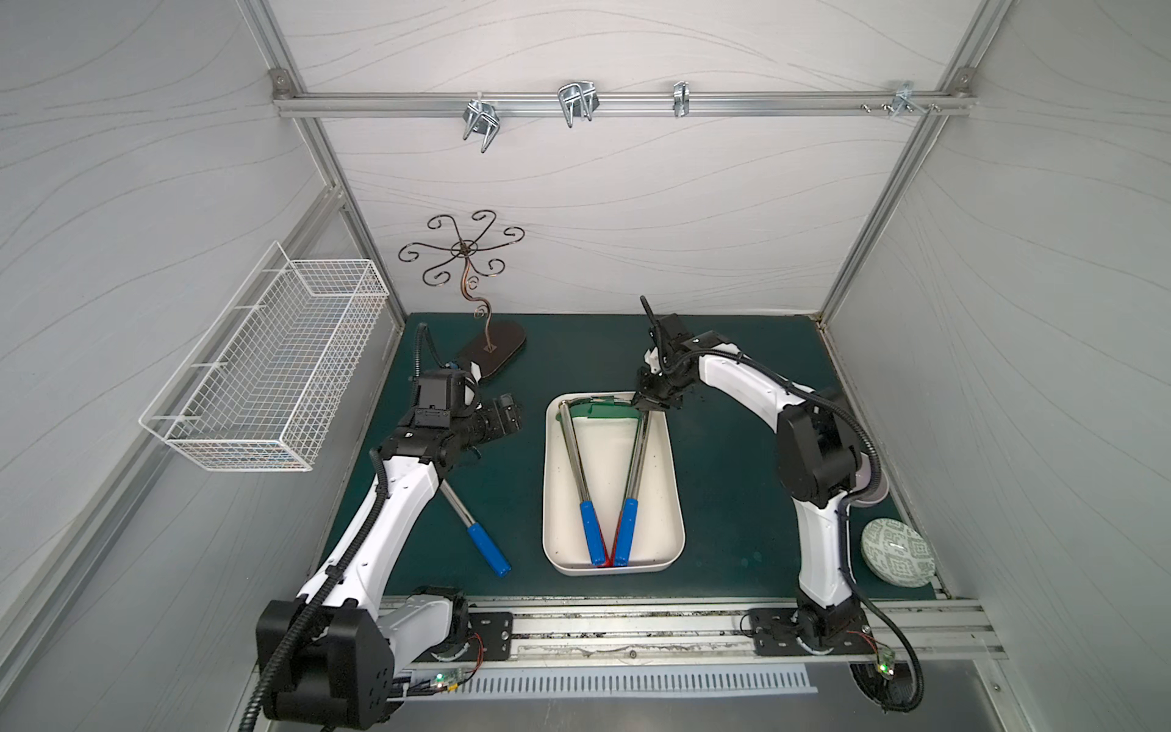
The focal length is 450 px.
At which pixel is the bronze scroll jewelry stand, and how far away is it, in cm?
(478, 239), 94.8 cm
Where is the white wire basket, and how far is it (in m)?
(266, 386), 0.700 m
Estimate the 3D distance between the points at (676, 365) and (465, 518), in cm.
50.6
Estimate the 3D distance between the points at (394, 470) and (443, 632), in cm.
27.0
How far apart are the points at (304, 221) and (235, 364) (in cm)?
33.7
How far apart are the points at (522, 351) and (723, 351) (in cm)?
61.2
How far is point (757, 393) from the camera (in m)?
0.616
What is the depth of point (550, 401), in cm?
97.0
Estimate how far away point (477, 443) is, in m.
0.707
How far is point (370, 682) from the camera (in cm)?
40.4
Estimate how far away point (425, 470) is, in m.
0.535
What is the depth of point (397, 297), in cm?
119.8
